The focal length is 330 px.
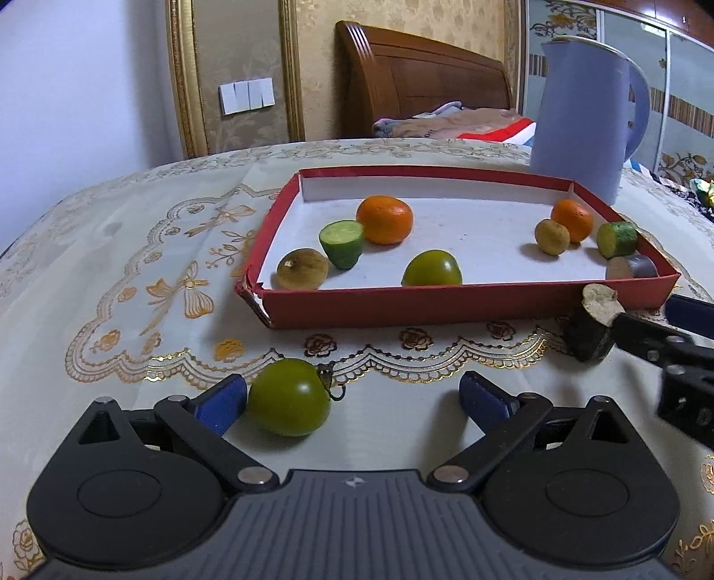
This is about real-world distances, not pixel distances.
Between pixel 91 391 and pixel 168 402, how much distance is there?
4.80 inches

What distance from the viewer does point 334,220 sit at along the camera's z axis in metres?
0.295

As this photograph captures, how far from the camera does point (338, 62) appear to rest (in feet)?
3.319

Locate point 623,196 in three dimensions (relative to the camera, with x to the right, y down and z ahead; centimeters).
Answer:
(44.4, -16.5, 39.9)

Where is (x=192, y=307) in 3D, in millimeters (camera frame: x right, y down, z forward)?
(-107, 7, 203)

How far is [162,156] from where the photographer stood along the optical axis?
0.762 m

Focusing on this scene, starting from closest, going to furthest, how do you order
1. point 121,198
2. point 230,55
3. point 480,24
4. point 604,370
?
point 604,370 → point 121,198 → point 230,55 → point 480,24

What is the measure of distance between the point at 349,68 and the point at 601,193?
1.077 metres

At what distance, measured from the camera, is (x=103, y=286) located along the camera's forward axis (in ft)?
0.763

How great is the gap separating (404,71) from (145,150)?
1.046 metres

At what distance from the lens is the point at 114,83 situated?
1.801 ft

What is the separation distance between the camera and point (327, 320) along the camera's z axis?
0.181 meters

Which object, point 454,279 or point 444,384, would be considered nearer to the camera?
point 444,384

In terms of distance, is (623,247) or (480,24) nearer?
(623,247)

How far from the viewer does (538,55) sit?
2.408m

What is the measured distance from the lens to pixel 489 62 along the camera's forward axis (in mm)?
1761

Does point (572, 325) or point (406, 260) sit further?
point (406, 260)

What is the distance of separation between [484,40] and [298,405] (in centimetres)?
265.8

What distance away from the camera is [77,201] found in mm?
453

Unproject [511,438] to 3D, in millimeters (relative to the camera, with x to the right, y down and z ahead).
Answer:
(39, 35, 71)

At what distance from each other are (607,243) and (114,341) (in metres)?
0.405

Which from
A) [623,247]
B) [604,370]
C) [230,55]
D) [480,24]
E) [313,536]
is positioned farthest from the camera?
[480,24]
